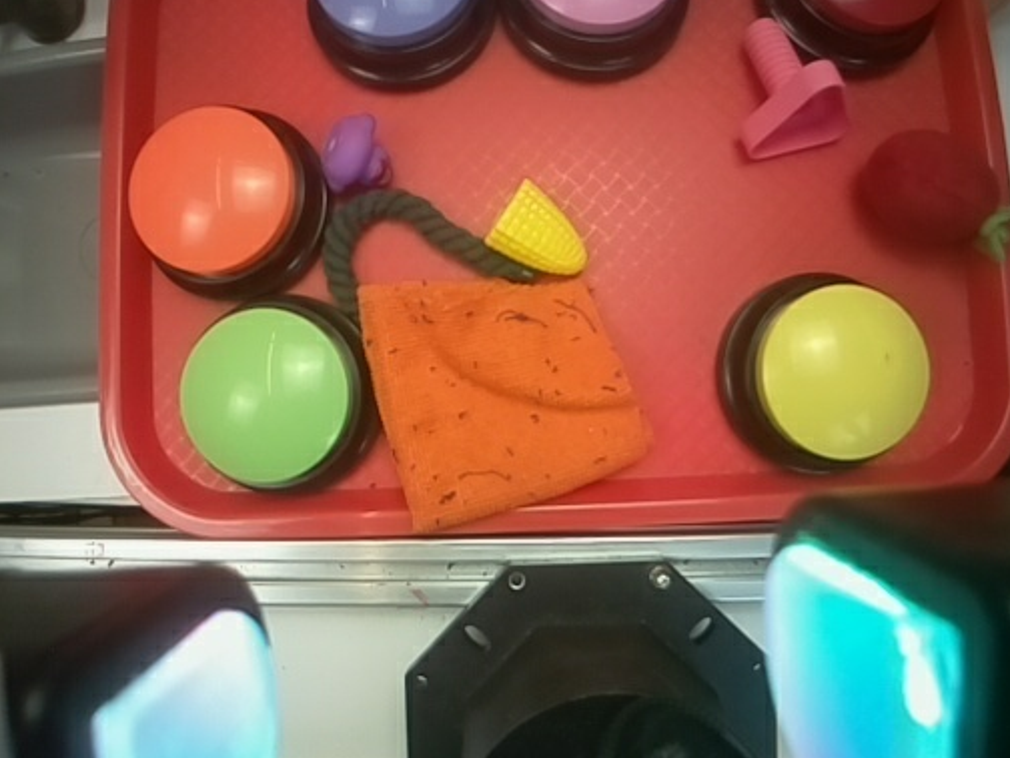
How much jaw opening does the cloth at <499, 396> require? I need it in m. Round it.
About 0.10 m across.
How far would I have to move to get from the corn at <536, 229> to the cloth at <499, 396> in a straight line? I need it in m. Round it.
Approximately 0.07 m.
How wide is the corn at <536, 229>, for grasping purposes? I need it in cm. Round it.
3 cm
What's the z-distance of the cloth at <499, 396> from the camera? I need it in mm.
Depth: 271 mm.
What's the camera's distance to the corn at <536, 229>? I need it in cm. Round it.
It's 27 cm away.
